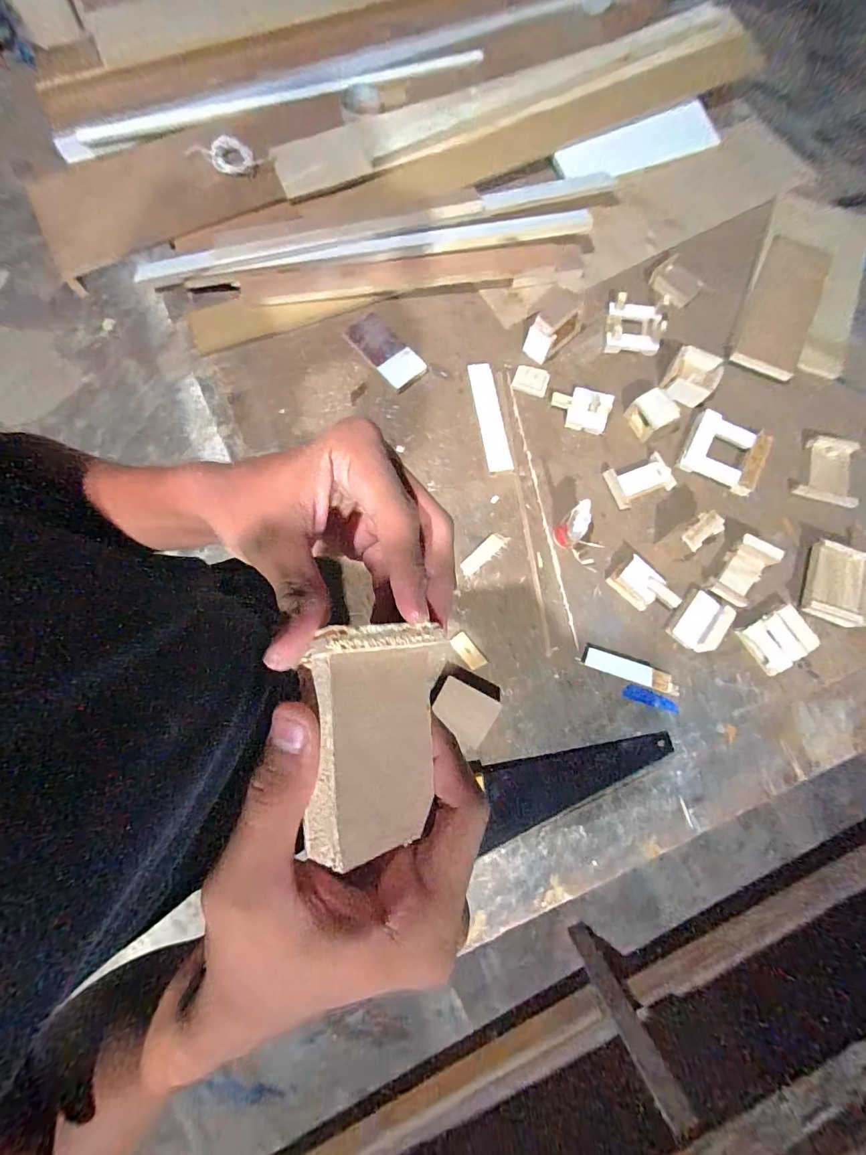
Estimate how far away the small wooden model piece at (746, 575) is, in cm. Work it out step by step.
Opposite edges: (766, 542), (722, 599)
Real size ≈ 10.9 cm
Apparent size = √((766 − 722)² + (599 − 542)²) = 72 px
Focal length ≈ 440 px
Depth = focal length × real size / apparent size = 440 × 10.9 / 72 = 66.6 cm
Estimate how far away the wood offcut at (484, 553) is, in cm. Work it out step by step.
Opposite edges: (463, 576), (504, 536)
Real size ≈ 9.0 cm
Apparent size = √((504 − 463)² + (576 − 536)²) = 57 px
Depth = focal length × real size / apparent size = 440 × 9.0 / 57 = 69.5 cm
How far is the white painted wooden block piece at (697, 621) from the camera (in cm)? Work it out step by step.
Opposite edges: (719, 599), (686, 649)
Real size ≈ 8.9 cm
Apparent size = √((719 − 686)² + (649 − 599)²) = 60 px
Depth = focal length × real size / apparent size = 440 × 8.9 / 60 = 65.3 cm
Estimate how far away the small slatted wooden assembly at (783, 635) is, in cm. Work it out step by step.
Opposite edges: (751, 657), (805, 621)
Real size ≈ 9.4 cm
Apparent size = √((805 − 751)² + (657 − 621)²) = 65 px
Depth = focal length × real size / apparent size = 440 × 9.4 / 65 = 63.6 cm
